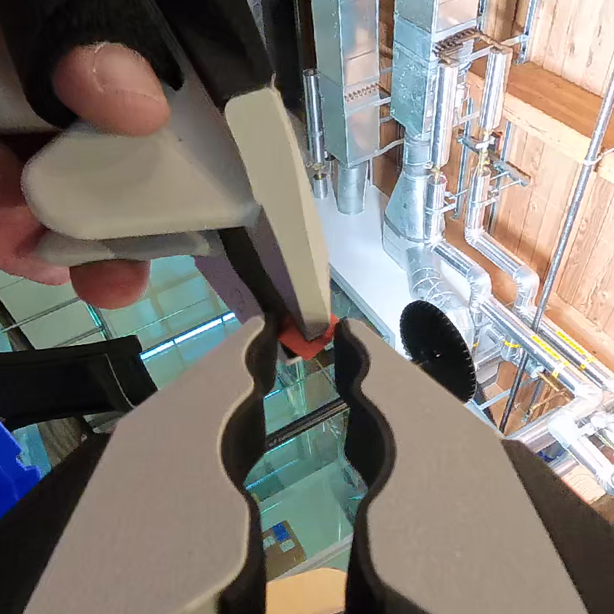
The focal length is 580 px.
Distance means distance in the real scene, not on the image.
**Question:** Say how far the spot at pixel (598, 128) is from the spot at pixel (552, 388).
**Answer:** 1.93 m.

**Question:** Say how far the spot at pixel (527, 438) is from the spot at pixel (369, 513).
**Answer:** 3.47 m.

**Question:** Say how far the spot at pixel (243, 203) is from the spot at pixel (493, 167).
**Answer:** 3.82 m.

